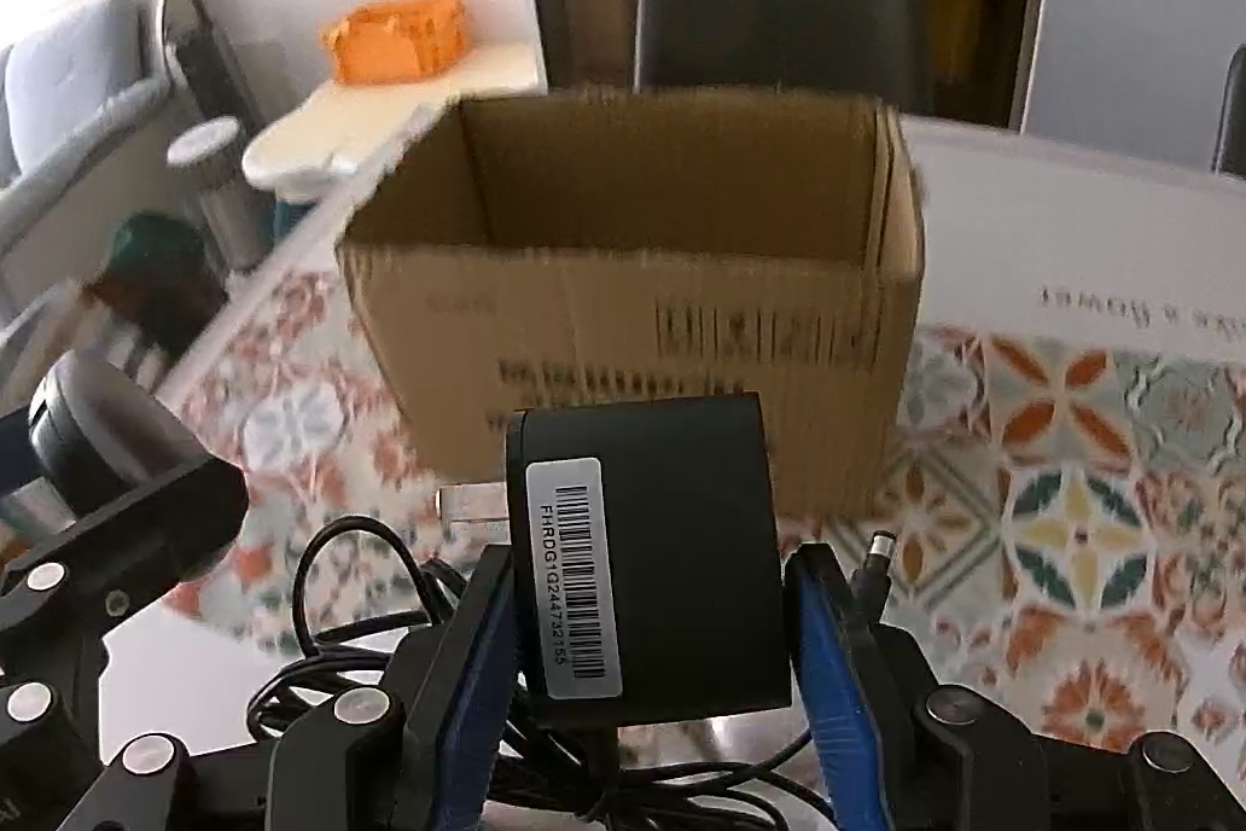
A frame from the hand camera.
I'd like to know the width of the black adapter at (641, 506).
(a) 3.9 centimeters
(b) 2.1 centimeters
(a)
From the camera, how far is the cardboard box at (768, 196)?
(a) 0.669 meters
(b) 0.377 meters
(b)
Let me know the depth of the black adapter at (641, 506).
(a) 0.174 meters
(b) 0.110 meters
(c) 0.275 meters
(b)
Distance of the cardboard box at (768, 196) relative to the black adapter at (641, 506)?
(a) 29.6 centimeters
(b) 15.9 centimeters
(a)
